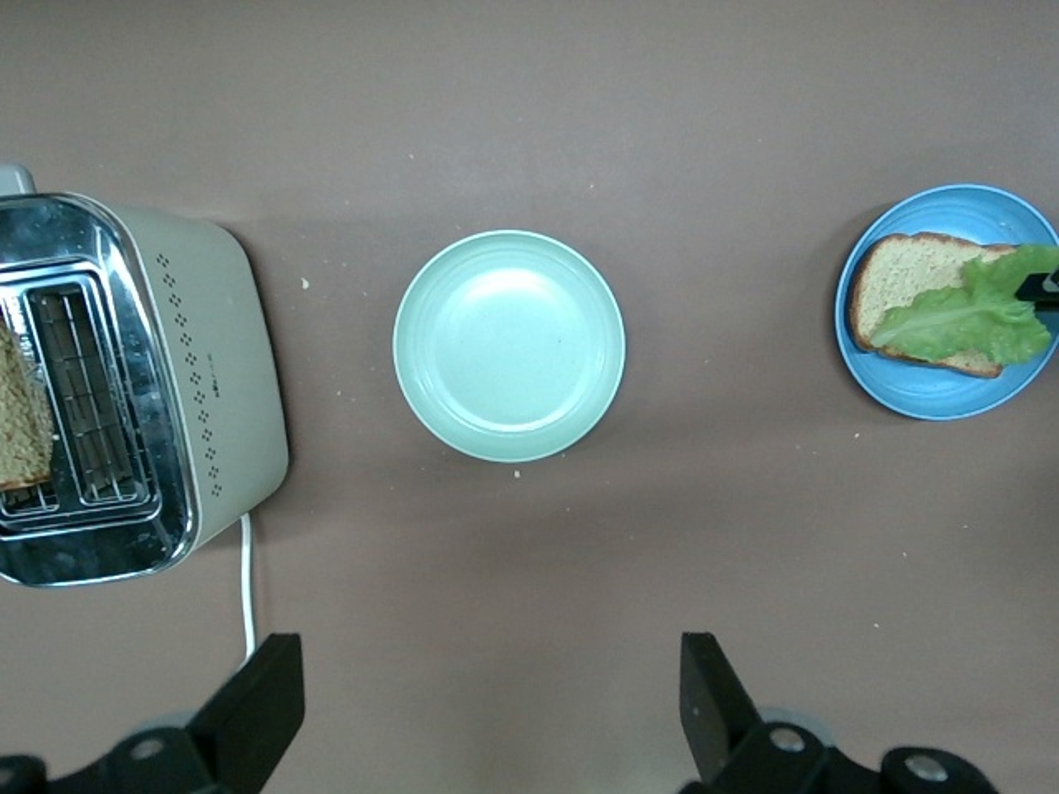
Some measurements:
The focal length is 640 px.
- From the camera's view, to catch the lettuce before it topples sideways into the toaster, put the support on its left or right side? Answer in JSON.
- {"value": "left"}
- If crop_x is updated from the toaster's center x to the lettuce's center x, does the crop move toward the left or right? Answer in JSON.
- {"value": "right"}
